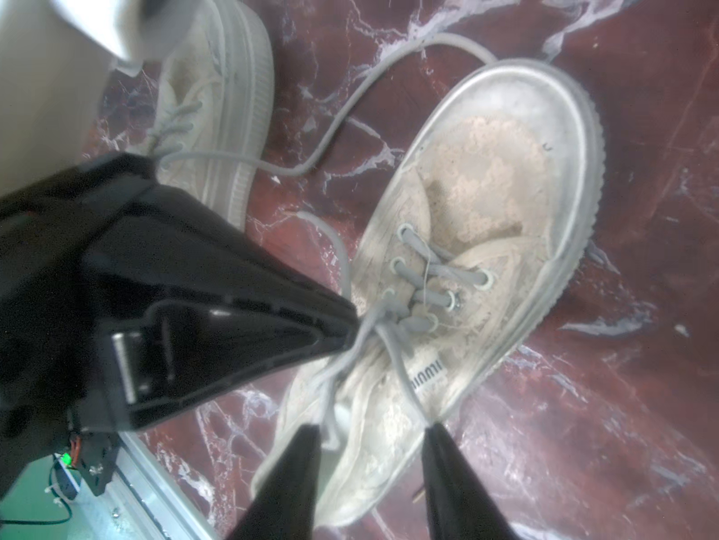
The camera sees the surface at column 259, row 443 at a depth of 25.8 centimeters.
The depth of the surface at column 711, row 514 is 13.0 centimeters.
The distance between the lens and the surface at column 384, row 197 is 15.8 centimeters.
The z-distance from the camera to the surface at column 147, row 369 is 9.8 centimeters.
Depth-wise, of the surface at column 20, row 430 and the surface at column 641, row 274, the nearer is the surface at column 20, row 430.
